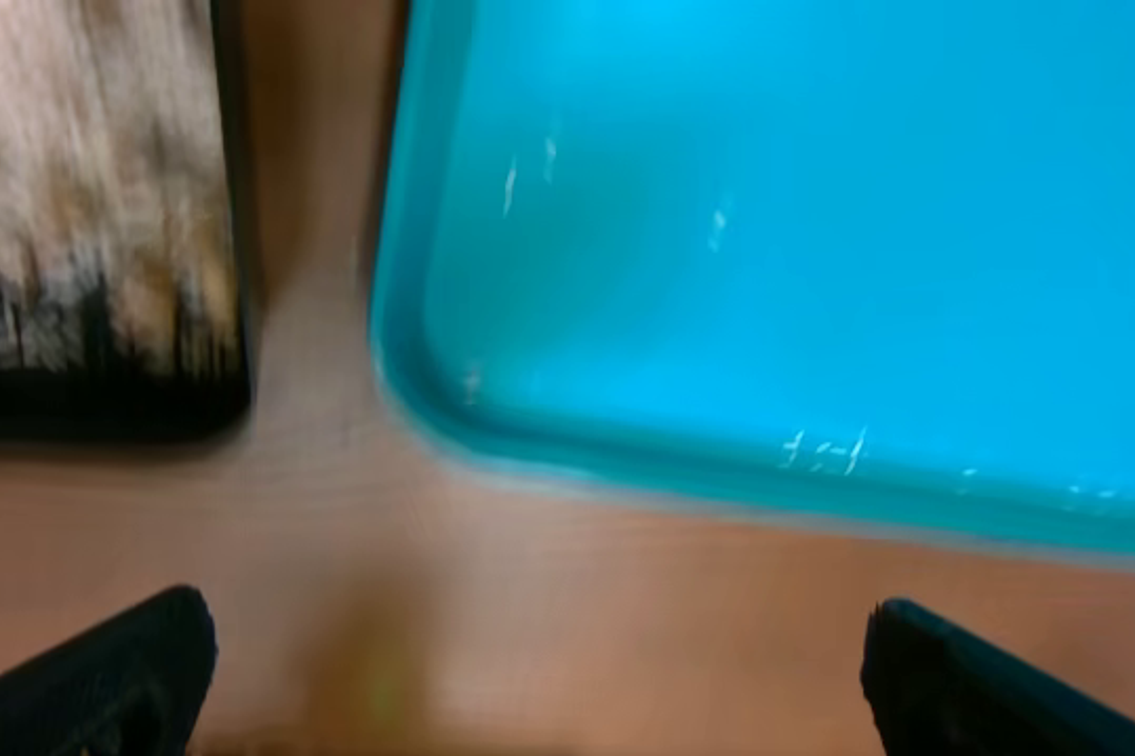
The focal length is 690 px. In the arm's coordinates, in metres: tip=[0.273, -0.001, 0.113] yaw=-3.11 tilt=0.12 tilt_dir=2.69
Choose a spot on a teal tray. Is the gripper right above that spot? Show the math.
Teal tray: pixel (794, 276)
Spot straight below the gripper: (494, 296)
Error right in the picture ≈ 0.090 m
Error up in the picture ≈ 0.003 m
Picture right, in the arm's axes = (cos(yaw), sin(yaw)) = (cos(-3.11), sin(-3.11)) = (-1.000, -0.032)
Picture up, in the arm's axes = (-sin(yaw), cos(yaw)) = (0.032, -1.000)
Move = error right × picture right + error up × picture up = 0.090 × (-1.000, -0.032) + 0.003 × (0.032, -1.000) = (-0.090, -0.006) m
Goal = tip + move = (0.273, -0.001) + (-0.090, -0.006) = (0.183, -0.007) m
Distance to move = √((-0.090)² + (-0.006)²) = 0.090 m
Lined up (within 0.02 m)? 0.090 ≥ 0.02, so no
